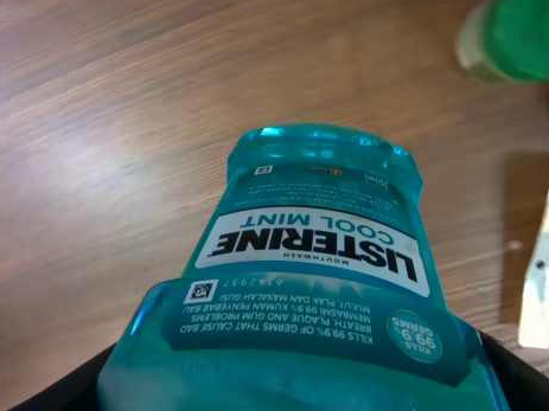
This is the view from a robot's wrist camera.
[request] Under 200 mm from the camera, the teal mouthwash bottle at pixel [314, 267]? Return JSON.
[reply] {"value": true}
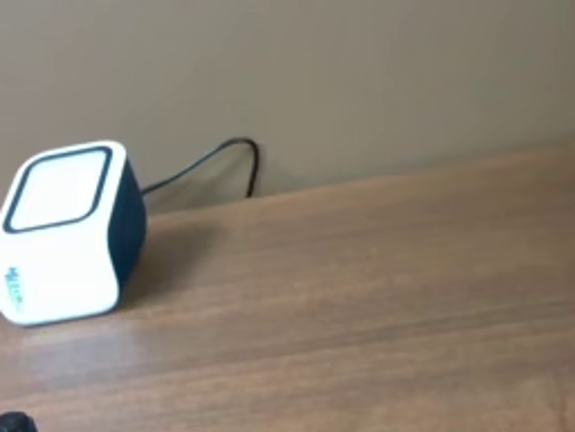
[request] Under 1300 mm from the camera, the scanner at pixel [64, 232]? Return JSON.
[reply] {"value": true}
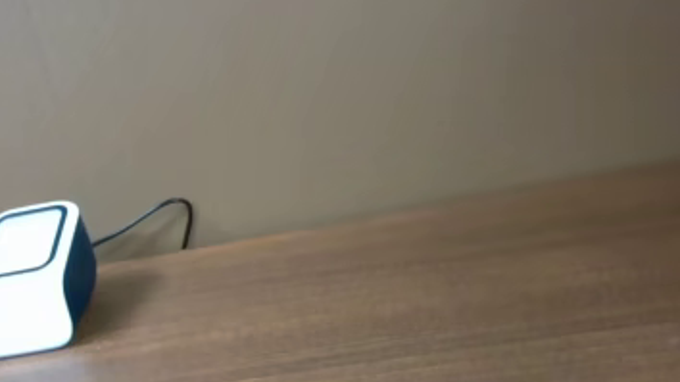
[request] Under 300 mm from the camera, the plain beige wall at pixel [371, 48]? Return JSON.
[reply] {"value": false}
